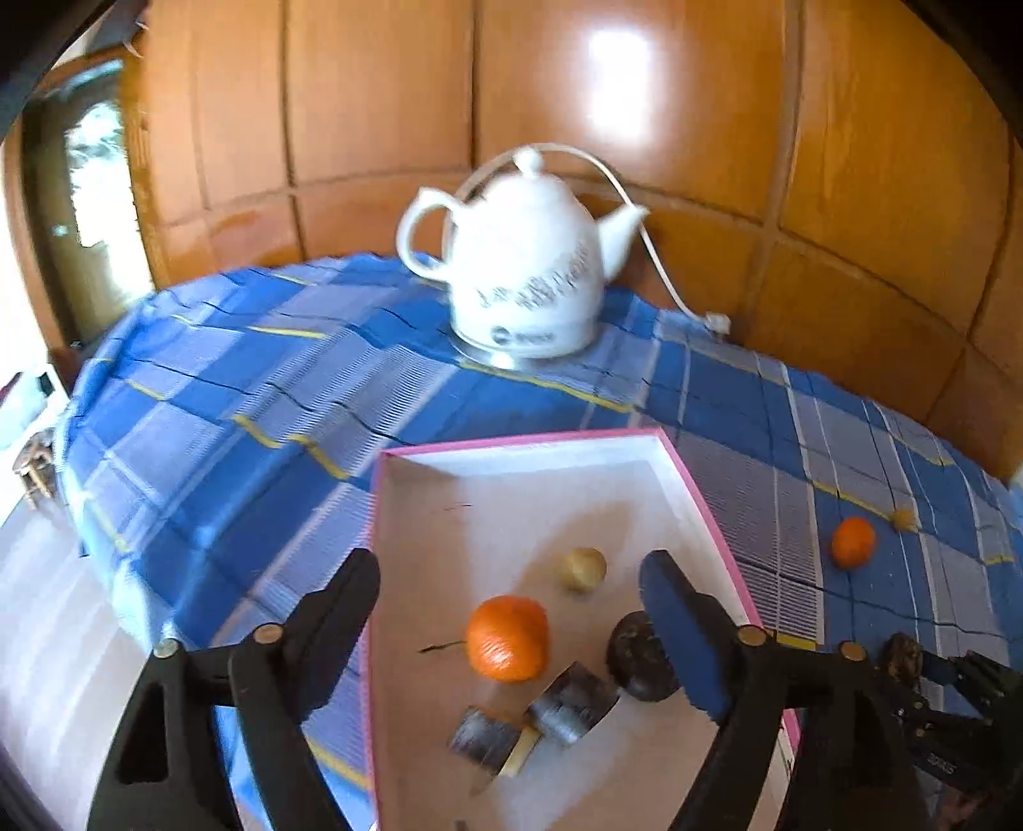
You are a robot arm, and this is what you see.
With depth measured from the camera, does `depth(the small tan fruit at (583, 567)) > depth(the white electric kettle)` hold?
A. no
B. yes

A

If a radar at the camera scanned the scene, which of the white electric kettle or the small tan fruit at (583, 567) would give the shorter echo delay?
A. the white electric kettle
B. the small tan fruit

B

